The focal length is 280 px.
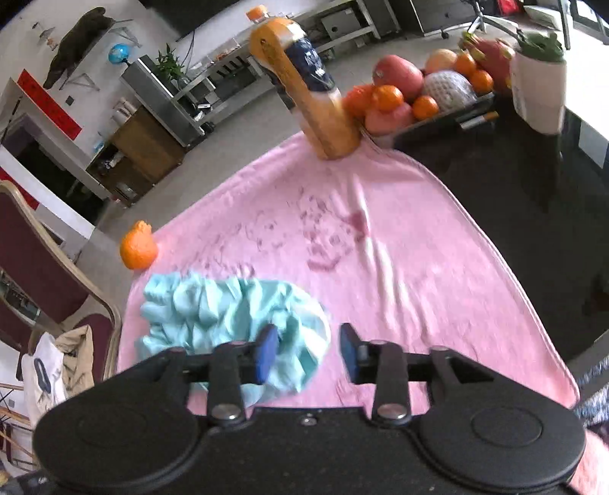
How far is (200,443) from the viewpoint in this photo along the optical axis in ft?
0.144

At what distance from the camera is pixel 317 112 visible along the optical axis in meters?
0.390

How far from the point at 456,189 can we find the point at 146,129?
226.1 centimetres

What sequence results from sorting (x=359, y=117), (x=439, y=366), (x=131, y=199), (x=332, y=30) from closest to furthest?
(x=439, y=366), (x=359, y=117), (x=332, y=30), (x=131, y=199)

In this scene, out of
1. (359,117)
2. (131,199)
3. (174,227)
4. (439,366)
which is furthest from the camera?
(131,199)

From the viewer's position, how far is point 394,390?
64 millimetres

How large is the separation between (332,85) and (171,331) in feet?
1.477

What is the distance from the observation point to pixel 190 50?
1.600m

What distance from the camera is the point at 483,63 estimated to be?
310mm

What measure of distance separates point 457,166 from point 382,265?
184 millimetres

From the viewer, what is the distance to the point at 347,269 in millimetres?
341

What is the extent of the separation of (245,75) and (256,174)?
1.813 m

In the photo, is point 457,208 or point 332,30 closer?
point 457,208

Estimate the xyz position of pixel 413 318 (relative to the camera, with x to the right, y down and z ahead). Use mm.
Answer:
(104, 57, 272)

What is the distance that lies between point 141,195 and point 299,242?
244.2 centimetres

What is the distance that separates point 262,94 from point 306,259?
2206 millimetres

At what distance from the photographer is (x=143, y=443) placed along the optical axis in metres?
0.040

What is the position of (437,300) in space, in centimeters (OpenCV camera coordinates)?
(13.0, 3.9, 26.9)

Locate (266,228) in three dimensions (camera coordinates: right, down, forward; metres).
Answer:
(-0.073, -0.055, 0.454)

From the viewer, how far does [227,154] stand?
1.670 meters

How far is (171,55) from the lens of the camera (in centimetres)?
155.9

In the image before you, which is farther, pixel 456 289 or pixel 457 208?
pixel 457 208
